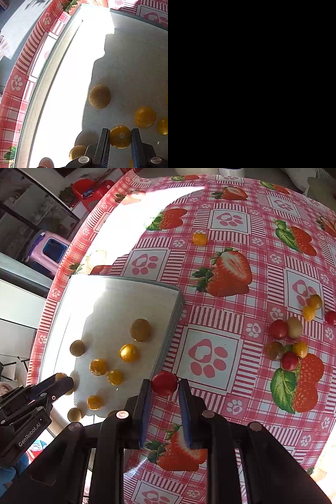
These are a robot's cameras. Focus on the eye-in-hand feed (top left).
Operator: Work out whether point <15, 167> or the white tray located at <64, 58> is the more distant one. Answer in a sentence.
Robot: For point <15, 167> versus the white tray located at <64, 58>, the deeper object is the white tray located at <64, 58>.
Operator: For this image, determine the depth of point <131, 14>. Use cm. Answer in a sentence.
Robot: Looking through the camera, point <131, 14> is about 17.2 cm away.
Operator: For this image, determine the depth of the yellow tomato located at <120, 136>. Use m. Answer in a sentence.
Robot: Relative to the camera, the yellow tomato located at <120, 136> sits at a depth of 0.113 m.
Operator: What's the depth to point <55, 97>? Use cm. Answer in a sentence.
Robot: Point <55, 97> has a depth from the camera of 17.6 cm.
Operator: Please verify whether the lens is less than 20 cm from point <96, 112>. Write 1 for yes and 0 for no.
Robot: 1
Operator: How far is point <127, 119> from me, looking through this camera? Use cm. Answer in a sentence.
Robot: The z-distance from the camera to point <127, 119> is 15.7 cm.
